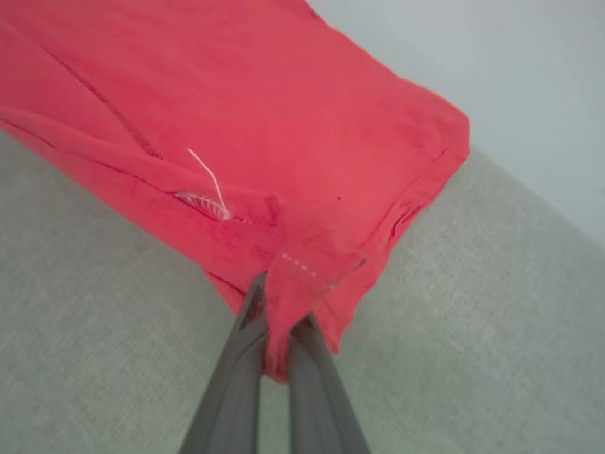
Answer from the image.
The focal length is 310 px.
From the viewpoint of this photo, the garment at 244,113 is 21.2 cm away.
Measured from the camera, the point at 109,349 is 15.3 cm away.
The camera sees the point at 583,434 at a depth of 20.4 cm.
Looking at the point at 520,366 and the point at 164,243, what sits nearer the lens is the point at 164,243.
